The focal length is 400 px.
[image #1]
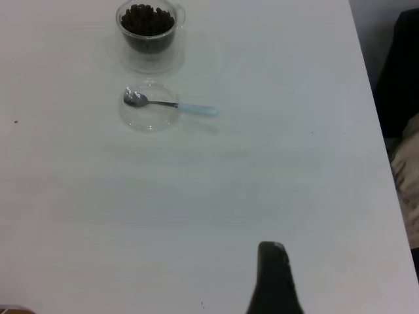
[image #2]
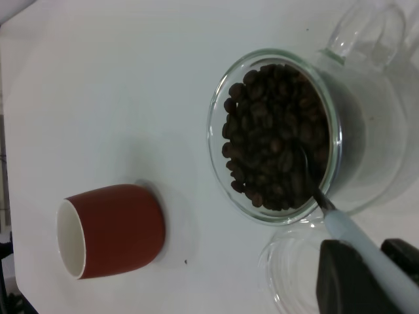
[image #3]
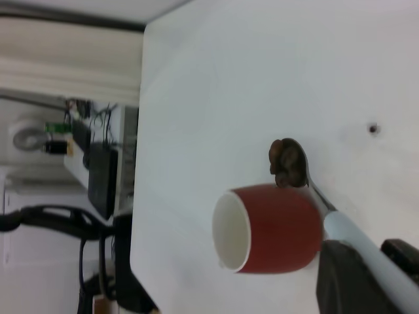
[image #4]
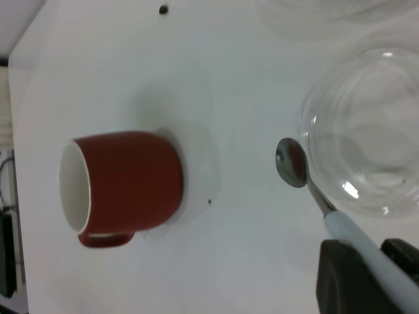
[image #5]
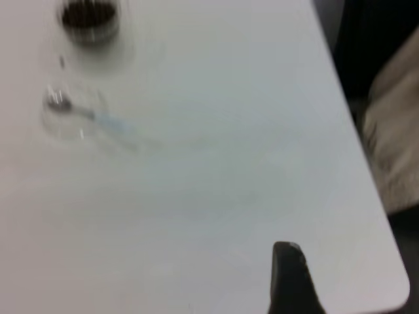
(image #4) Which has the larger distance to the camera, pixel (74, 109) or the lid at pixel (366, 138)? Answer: Pixel (74, 109) is more distant.
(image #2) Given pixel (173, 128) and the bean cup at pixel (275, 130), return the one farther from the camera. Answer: Pixel (173, 128) is more distant.
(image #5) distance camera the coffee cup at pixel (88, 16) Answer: It's roughly 53.0 cm from the lens.
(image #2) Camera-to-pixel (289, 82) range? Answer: About 19.2 cm from the camera.
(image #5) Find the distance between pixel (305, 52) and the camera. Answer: Close to 58.4 cm.
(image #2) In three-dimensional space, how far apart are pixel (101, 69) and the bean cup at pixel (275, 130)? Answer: Around 34.0 cm, point to point.
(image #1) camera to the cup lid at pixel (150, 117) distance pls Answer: Around 55.3 cm.
